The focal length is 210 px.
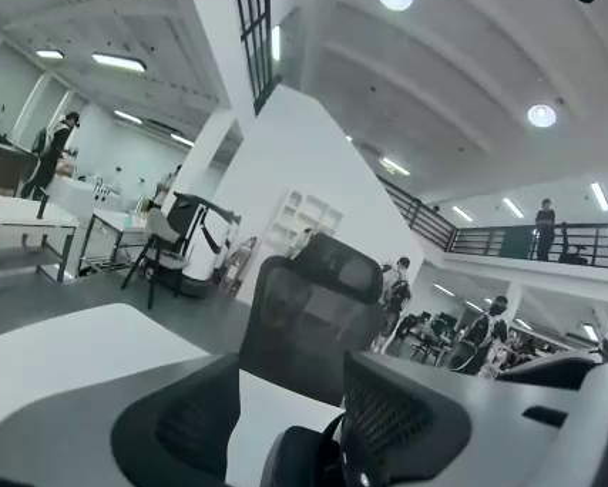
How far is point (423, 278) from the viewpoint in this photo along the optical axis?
565.9 cm

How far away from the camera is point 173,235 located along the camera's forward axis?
2.02m

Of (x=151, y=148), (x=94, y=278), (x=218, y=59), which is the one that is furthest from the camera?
(x=151, y=148)

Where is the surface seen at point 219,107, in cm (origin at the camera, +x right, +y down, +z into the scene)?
(-117.7, -194.9, 265.3)

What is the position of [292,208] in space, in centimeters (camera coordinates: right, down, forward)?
(-18.7, -58.0, 353.2)

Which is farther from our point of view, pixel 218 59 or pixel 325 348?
pixel 218 59

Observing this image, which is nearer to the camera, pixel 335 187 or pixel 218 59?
pixel 218 59

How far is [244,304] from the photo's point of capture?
9.515ft

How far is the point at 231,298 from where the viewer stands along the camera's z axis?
9.404 ft

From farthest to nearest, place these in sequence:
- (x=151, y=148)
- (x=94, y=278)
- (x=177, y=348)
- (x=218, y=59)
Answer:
(x=151, y=148)
(x=218, y=59)
(x=94, y=278)
(x=177, y=348)

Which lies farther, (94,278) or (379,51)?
(379,51)

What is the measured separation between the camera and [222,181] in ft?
11.57

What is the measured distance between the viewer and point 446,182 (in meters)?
7.17

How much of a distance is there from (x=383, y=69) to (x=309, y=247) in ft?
20.89

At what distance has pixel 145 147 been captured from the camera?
196.90 inches

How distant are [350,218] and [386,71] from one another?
439.1 centimetres

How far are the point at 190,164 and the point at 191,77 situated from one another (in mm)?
1526

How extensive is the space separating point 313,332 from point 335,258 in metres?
0.28

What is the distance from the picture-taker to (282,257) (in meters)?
0.77

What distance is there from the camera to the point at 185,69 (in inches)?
94.16

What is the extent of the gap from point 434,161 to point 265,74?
6.22 metres

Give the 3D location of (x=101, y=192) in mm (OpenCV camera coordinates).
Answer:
(-4243, -1086, 3437)

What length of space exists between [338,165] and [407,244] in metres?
2.00
